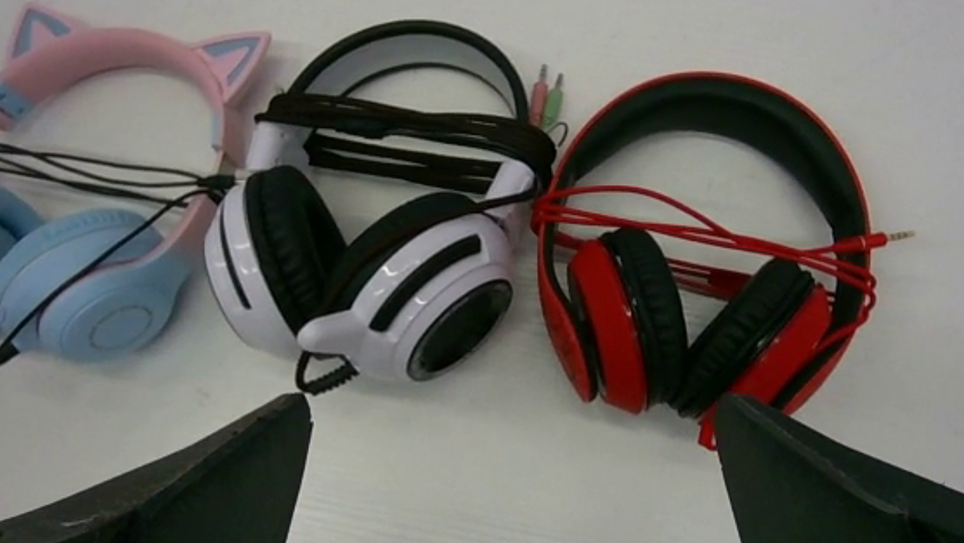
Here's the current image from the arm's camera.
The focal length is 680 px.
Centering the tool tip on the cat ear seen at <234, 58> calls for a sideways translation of sixteen centimetres left.
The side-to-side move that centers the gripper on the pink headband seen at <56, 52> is twenty-eight centimetres left.
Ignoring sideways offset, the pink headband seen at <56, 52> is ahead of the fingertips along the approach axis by thirty-one centimetres.
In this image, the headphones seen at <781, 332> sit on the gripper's right.
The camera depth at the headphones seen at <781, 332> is twenty-eight centimetres.
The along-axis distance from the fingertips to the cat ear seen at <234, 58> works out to twenty-nine centimetres.
